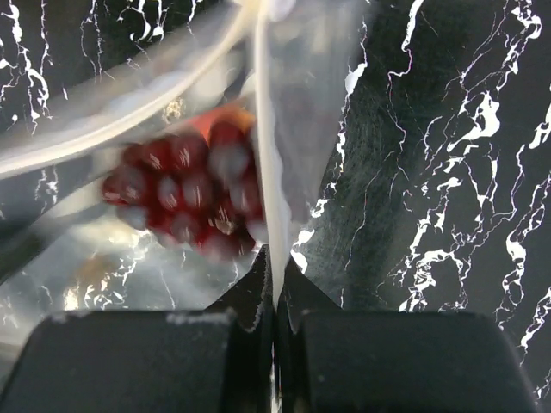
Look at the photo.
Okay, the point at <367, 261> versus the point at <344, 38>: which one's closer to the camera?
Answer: the point at <344, 38>
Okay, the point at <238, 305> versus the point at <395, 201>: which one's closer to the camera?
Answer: the point at <238, 305>
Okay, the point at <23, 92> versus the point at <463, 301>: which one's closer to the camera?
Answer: the point at <23, 92>
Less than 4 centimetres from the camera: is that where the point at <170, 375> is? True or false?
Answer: true
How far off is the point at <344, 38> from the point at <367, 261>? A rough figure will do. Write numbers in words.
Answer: twenty-one centimetres
